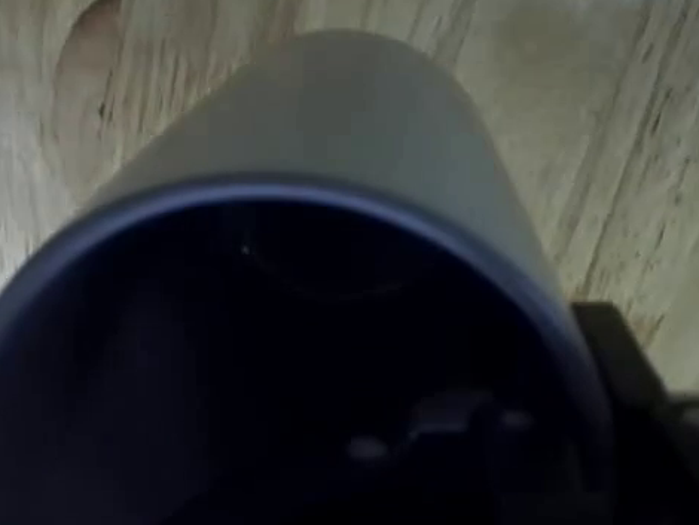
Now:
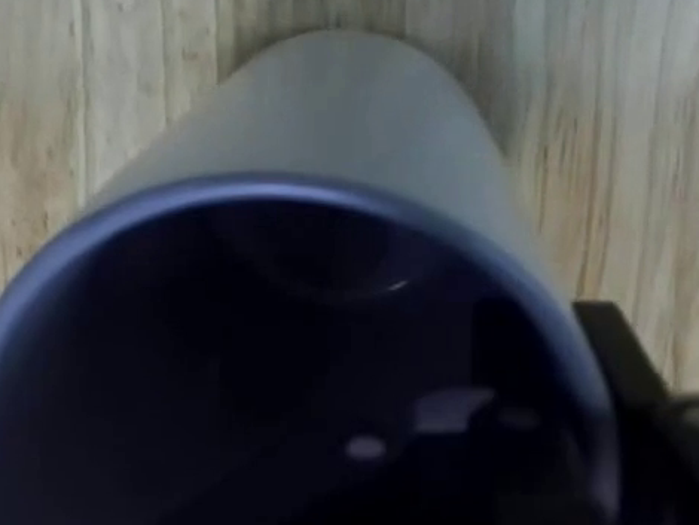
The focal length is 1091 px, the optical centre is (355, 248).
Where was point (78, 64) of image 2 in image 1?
out of view
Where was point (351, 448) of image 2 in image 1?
on the gripper
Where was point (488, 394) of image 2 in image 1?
on the gripper
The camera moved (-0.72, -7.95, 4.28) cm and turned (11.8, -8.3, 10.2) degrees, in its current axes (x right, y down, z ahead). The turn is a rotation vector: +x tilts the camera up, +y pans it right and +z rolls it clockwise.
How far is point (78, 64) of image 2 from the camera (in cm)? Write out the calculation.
Match in image 1: out of view, so can't triangulate
Depth by eye ≈ 25.4 cm
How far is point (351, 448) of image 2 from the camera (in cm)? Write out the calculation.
Match in image 1: it moves with the camera, so can't triangulate
Depth by eye ≈ 12.0 cm
